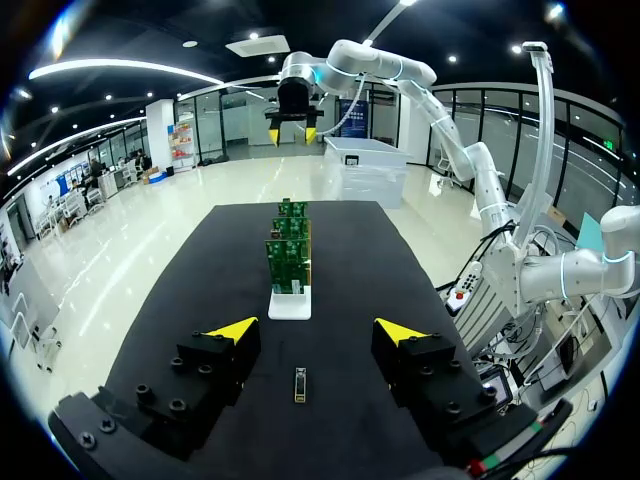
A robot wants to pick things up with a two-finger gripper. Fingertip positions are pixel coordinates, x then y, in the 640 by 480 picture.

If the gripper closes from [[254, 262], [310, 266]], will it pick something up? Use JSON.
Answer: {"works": false, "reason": "misses"}

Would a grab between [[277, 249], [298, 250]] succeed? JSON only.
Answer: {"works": false, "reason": "too_narrow"}

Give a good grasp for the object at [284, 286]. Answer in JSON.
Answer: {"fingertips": [[263, 251], [312, 250]]}

